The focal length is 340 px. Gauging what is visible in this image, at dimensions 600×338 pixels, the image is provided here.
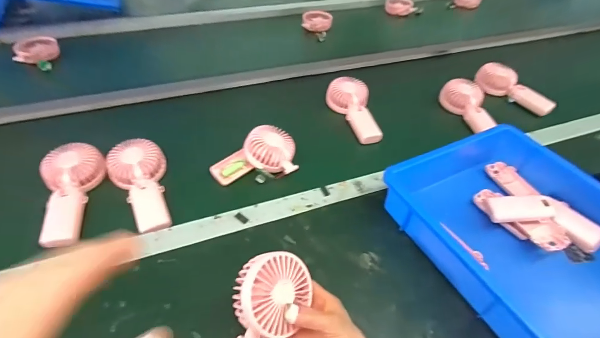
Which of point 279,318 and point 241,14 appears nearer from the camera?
point 279,318

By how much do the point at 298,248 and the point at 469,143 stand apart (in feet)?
1.102

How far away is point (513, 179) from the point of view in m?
0.592

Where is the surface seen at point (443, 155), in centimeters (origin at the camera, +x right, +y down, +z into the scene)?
(23.1, -2.1, 54.9)

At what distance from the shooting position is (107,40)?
0.867 meters

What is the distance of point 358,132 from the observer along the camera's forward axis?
0.681 m

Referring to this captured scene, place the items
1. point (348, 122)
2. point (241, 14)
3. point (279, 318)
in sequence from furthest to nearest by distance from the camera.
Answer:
point (241, 14), point (348, 122), point (279, 318)

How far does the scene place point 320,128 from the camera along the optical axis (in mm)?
704

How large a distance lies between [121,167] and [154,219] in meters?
0.106

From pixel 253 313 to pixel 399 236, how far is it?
26.8cm

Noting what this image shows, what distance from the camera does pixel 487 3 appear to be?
1.201 m

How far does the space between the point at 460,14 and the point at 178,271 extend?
50.58 inches

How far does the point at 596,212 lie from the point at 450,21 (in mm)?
946

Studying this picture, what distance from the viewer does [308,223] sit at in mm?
527

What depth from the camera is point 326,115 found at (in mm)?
729

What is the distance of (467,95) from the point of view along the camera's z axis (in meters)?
0.751

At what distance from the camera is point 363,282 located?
473 millimetres

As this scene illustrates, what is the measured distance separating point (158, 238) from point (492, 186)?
544 mm

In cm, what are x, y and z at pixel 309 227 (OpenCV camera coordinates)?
(1.5, 9.0, 52.4)

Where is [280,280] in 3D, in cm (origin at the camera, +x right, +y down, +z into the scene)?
(-2.1, 12.2, 37.2)

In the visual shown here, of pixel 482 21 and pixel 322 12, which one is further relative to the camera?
pixel 482 21

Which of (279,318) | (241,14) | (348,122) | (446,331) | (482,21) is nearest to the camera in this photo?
(279,318)

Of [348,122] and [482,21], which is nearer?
[348,122]
